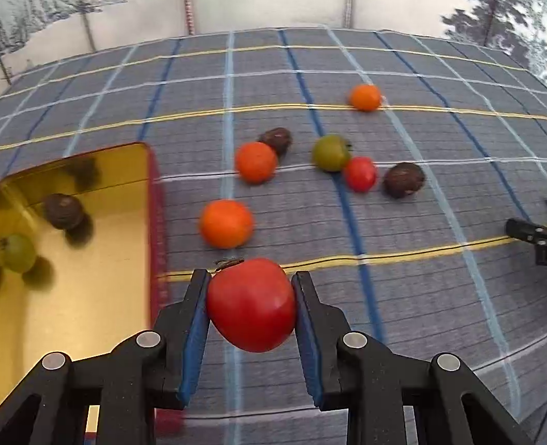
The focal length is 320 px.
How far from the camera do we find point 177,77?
0.436 m

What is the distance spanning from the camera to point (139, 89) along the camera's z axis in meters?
0.418

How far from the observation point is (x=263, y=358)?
19.6cm

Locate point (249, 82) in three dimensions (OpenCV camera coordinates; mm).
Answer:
(-32, -197, 417)

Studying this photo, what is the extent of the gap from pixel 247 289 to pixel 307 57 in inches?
18.87

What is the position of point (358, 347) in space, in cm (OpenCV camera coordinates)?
(2.3, 3.4, 7.9)

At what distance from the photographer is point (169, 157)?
0.318 metres

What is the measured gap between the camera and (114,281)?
0.742 ft

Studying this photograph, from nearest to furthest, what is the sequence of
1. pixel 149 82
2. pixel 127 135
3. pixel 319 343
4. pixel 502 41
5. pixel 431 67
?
pixel 319 343, pixel 127 135, pixel 149 82, pixel 431 67, pixel 502 41

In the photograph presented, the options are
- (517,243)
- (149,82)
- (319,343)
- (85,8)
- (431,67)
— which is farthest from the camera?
(85,8)

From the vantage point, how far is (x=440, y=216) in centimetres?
26.7

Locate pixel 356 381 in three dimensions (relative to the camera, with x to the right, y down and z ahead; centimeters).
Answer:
(2.1, 4.0, 7.1)

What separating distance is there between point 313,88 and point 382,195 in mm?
205

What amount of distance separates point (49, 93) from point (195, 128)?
35.6cm

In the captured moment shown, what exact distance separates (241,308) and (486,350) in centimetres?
20.8

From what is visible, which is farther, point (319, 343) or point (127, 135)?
point (127, 135)

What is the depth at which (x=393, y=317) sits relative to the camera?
0.211 metres

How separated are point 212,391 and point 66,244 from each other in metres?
0.184

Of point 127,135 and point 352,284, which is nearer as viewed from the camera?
point 352,284

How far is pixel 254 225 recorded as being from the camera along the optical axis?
263mm

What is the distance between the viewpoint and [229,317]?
0.099 meters

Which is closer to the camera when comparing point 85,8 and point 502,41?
point 502,41

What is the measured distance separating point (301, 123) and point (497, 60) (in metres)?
0.623
